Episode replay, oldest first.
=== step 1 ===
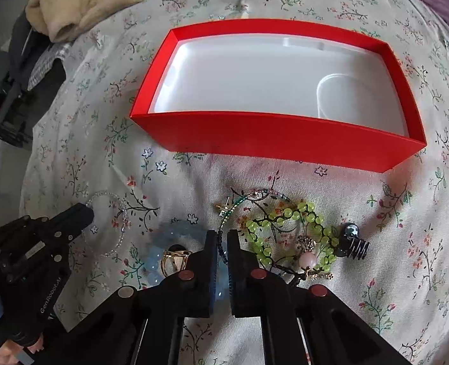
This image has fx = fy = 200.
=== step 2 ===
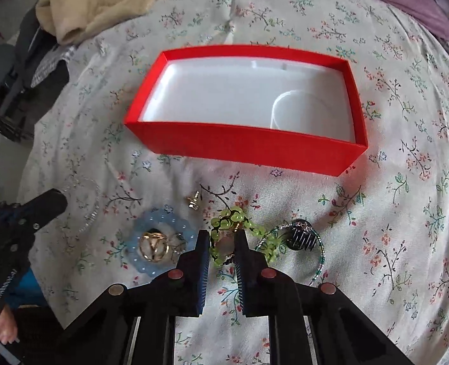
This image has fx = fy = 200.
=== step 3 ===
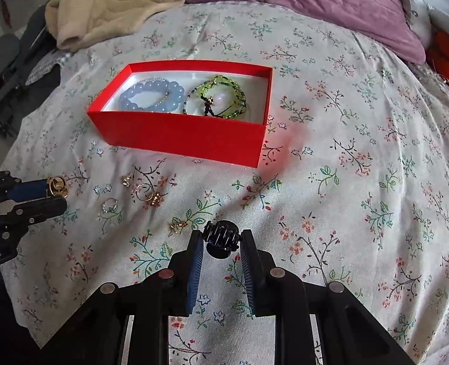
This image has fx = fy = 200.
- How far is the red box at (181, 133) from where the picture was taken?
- Approx. 7.0 inches.
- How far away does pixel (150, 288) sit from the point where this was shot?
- Approx. 2.6 inches.
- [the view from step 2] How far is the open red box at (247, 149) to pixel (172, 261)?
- Approx. 4.8 inches.
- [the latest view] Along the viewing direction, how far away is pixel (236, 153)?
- Approx. 7.4 inches.
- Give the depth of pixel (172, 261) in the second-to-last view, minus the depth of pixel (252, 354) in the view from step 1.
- 2.3 inches.
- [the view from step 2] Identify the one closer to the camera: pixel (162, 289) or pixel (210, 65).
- Pixel (162, 289).
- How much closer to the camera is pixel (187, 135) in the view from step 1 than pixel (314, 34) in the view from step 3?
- 6.5 inches.
